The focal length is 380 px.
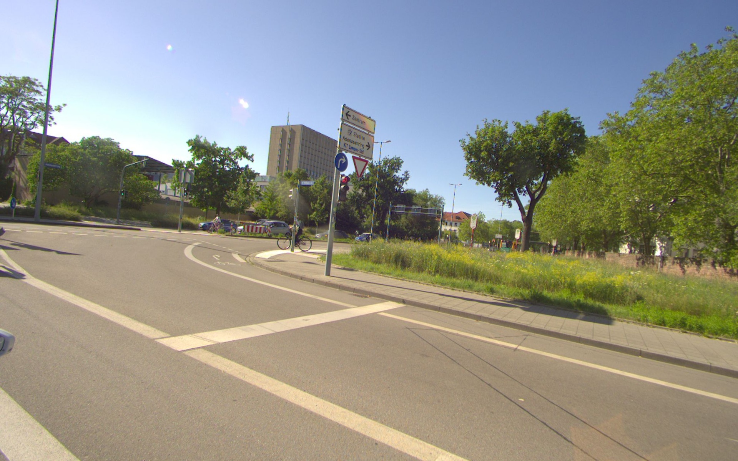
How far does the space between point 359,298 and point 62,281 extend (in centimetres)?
609

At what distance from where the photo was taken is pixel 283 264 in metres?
14.0

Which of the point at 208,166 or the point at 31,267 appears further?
the point at 208,166

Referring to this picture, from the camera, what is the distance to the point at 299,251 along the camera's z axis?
19.8 m

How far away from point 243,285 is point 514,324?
6422 millimetres

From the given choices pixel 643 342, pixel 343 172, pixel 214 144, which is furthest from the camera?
pixel 214 144

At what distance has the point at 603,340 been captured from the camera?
25.0ft

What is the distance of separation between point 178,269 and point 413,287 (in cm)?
682

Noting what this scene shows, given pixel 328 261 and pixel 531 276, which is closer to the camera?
pixel 531 276

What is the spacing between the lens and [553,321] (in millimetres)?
8894

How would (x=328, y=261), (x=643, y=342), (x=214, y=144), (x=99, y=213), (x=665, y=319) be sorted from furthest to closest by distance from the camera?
(x=214, y=144)
(x=99, y=213)
(x=328, y=261)
(x=665, y=319)
(x=643, y=342)

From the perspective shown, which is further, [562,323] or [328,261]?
[328,261]

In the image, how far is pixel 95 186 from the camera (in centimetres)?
4136

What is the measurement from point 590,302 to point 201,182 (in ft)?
164

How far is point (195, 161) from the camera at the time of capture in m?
52.4

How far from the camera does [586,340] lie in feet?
24.8

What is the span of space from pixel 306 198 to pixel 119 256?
57112 mm

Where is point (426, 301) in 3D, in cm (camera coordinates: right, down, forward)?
(140, 149, 962)

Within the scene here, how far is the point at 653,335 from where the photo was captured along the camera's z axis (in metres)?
8.43

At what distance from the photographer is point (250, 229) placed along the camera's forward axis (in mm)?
31566

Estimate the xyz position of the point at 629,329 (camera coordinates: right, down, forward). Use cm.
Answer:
(605, 200, 889)

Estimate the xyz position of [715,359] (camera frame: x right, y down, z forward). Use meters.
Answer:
(6.44, 2.12, 7.09)

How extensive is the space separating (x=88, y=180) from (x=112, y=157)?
3215 millimetres
